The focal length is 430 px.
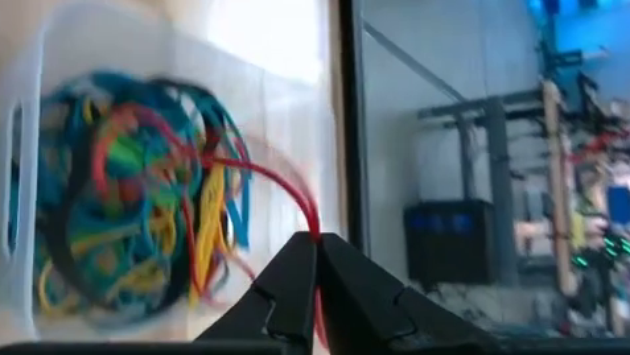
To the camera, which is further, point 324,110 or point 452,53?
point 452,53

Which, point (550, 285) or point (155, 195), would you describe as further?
point (550, 285)

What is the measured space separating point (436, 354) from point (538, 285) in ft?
9.97

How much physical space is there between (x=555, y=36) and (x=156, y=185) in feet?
14.59

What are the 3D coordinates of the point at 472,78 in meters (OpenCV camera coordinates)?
(1.465, -0.928, 4.145)

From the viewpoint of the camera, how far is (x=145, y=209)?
0.662 ft

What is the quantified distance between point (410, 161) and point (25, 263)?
9.172ft

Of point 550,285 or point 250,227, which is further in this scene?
point 550,285

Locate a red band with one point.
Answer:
(276,177)

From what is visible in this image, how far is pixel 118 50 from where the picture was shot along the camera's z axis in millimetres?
252

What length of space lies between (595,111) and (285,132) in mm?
3443

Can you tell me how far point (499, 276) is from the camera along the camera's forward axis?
250.2 centimetres

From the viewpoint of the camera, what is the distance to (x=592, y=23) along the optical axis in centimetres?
375.2

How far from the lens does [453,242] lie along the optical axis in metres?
2.53

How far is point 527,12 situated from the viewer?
4155mm

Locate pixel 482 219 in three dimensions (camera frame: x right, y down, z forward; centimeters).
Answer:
(92.7, 23.6, 245.1)

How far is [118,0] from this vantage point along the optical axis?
0.26 metres

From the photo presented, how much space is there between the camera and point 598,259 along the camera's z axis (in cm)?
278.8
